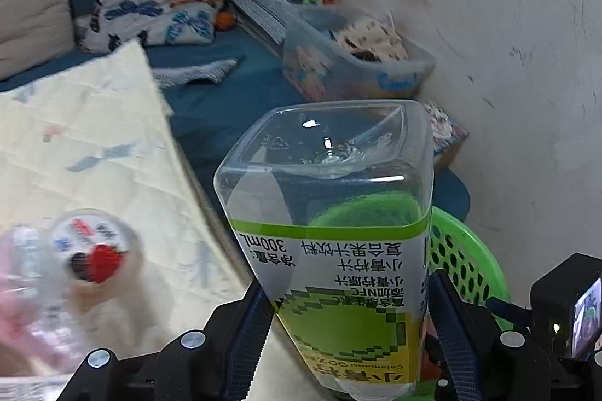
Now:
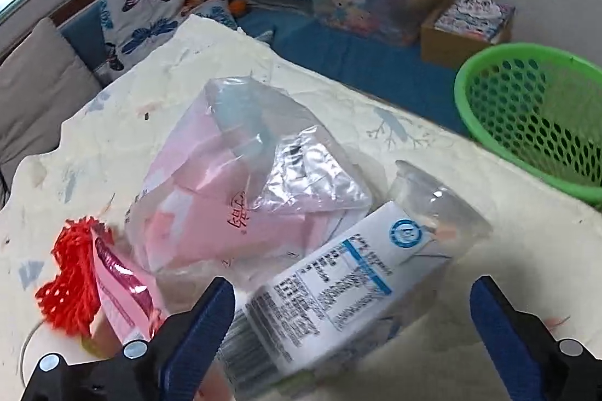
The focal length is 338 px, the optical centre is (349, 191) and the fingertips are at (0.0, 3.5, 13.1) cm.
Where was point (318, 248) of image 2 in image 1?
[60, 373]
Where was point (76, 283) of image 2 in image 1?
out of view
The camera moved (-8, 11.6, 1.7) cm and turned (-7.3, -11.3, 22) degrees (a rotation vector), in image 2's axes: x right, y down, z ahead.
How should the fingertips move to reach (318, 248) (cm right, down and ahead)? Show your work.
Same point in image 1: (60, 373)
Lens distortion: too large to triangulate
Depth ≈ 14.7 cm
Right of the camera = (x − centre x) × depth / focal length = (318 − 349) × 14.7 / 338 = -1.3 cm
Down from the camera = (y − centre y) × depth / focal length = (248 − 191) × 14.7 / 338 = 2.5 cm
Offset = (right, down, depth) − fingertips = (-1.3, 2.5, 14.7) − (0.0, 3.5, 13.1) = (-1.3, -1.0, 1.6) cm
Between the fingers? no
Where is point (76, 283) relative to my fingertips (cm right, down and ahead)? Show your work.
Same point in image 1: out of view, so can't triangulate
Depth ≈ 17.1 cm
Right of the camera ≈ -19.0 cm
Down from the camera ≈ 6.4 cm
Offset = (right, down, depth) − fingertips = (-19.0, 6.4, 17.1) − (0.0, 3.5, 13.1) = (-19.0, 2.9, 4.0) cm
Between the fingers? no
